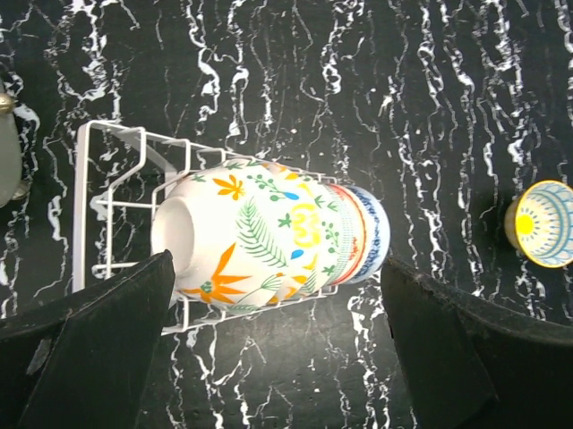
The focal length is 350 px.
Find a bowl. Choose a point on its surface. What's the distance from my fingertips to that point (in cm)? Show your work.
Where the fingertips would meet: at (275, 261), depth ≈ 14.9 cm
Bowl: at (538, 223), depth ≈ 53.3 cm
Forward = object depth − fingertip depth = 53.3 − 14.9 = 38.4 cm
Right of the fingertips ≈ 39.9 cm
Down from the fingertips ≈ -0.8 cm
Total distance = √(forward² + right² + down²) = √(38.4² + 39.9² + (-0.8)²) = 55.4 cm
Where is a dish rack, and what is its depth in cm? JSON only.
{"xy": [132, 133], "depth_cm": 25.5}
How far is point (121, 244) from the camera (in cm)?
42.1
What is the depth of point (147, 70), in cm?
43.9
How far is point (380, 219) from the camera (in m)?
0.38
